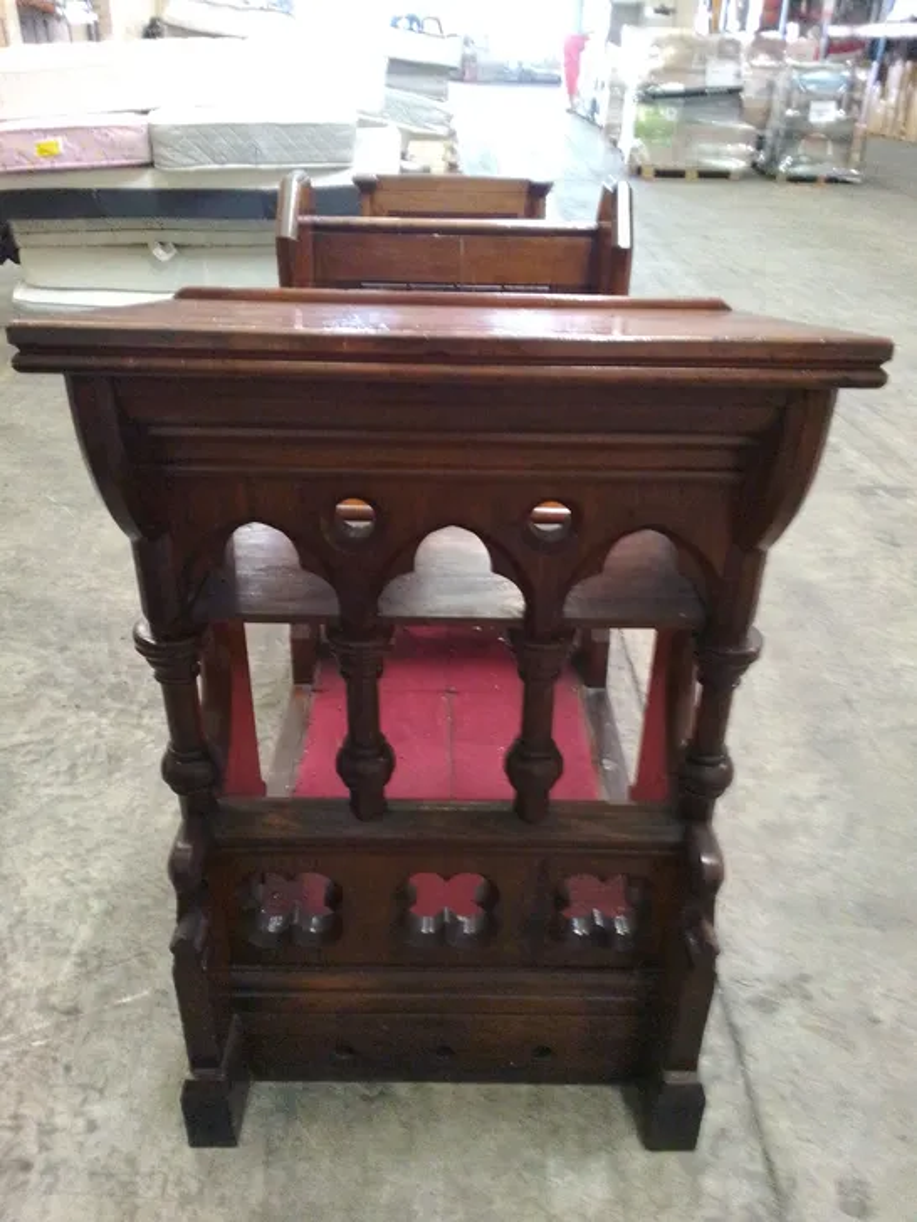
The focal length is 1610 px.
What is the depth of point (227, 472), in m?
1.407
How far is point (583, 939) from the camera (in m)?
1.658
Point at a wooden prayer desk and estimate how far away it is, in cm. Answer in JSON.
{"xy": [432, 459], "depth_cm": 139.3}
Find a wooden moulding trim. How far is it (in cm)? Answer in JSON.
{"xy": [471, 375], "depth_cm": 129.6}
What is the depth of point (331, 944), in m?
1.652
